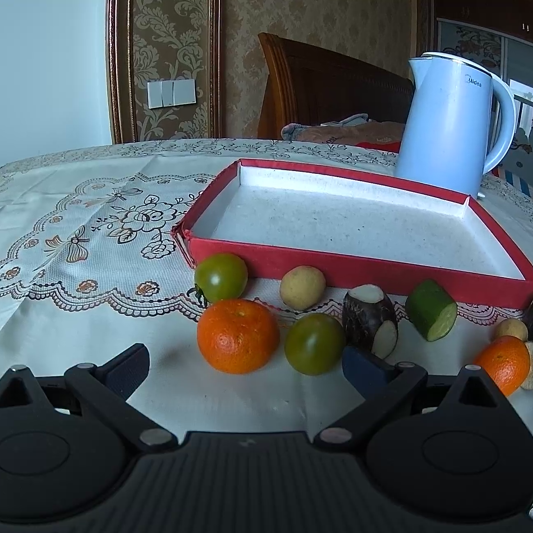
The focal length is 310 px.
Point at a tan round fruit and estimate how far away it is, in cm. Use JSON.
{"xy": [303, 283], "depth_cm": 18.8}
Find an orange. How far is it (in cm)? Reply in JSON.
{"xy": [237, 332], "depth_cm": 14.8}
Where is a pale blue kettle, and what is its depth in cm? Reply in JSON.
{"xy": [446, 130], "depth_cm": 32.9}
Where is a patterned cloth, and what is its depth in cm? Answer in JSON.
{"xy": [50, 235], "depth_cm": 27.7}
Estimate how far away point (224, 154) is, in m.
0.498
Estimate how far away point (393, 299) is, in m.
0.207
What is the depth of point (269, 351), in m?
0.155
